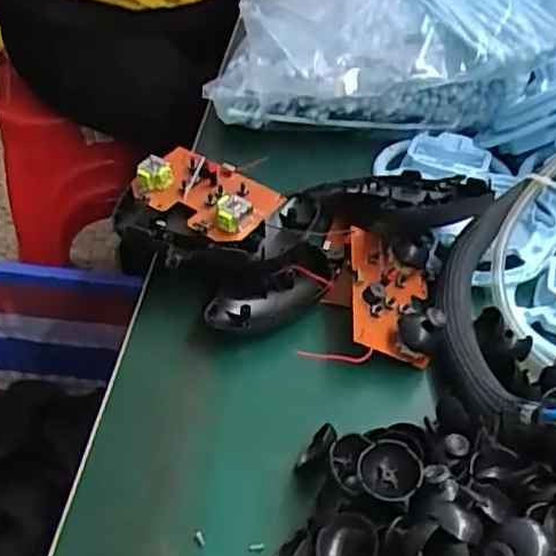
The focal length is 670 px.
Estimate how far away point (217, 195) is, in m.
0.410
